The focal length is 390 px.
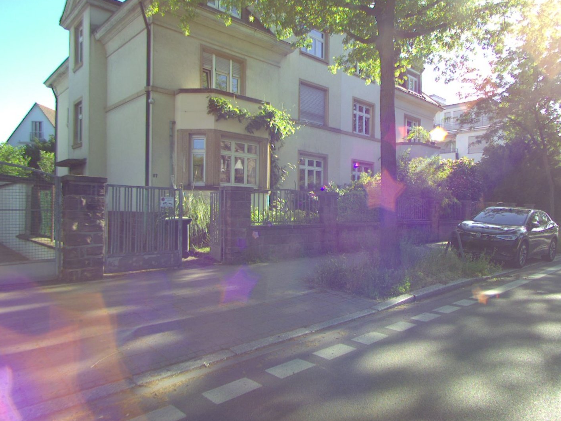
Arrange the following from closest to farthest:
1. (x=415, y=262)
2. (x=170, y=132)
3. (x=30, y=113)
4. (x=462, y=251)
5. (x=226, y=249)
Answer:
(x=415, y=262) < (x=226, y=249) < (x=462, y=251) < (x=170, y=132) < (x=30, y=113)

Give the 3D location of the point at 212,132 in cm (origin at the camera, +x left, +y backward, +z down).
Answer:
(233, -1333, -256)

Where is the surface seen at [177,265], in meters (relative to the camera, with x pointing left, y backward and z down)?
(2.22, -8.48, 1.15)

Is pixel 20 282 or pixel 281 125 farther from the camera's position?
pixel 281 125

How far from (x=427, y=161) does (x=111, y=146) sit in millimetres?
17196

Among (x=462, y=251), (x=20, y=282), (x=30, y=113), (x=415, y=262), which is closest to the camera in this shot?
(x=20, y=282)

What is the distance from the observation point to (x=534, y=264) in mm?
11213

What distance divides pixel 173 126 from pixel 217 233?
5.56 m

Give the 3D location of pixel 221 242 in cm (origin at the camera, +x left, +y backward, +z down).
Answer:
(141, -938, 72)

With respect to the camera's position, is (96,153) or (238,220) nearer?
(238,220)

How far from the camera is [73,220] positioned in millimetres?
6921

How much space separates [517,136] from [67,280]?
35.6 metres

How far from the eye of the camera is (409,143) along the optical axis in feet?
75.3

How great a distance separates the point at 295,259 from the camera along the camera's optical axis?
10.0m

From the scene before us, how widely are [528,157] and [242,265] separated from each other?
2524 centimetres

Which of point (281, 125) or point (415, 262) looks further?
point (281, 125)

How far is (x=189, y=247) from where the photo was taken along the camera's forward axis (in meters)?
10.8

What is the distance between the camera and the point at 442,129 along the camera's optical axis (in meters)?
41.5

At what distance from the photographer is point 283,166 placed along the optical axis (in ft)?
55.8

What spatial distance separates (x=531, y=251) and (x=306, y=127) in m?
10.4

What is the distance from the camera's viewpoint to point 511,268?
10215mm

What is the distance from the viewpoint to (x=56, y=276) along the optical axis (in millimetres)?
6920

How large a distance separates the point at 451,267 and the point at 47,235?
831cm
